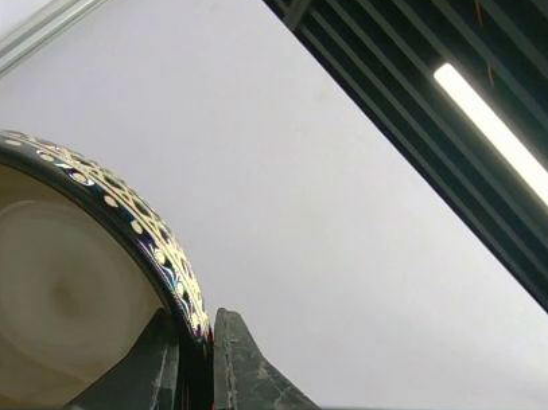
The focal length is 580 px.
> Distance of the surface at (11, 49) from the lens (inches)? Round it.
Roughly 30 inches.
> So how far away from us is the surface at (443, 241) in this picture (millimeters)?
Roughly 897 millimeters from the viewpoint.
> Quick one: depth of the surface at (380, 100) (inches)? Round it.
It's roughly 104 inches from the lens.
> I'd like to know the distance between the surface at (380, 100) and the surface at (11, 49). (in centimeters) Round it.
207 centimeters
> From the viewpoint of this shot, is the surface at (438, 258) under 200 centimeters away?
Yes
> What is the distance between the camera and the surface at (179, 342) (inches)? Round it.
It's about 5 inches away.
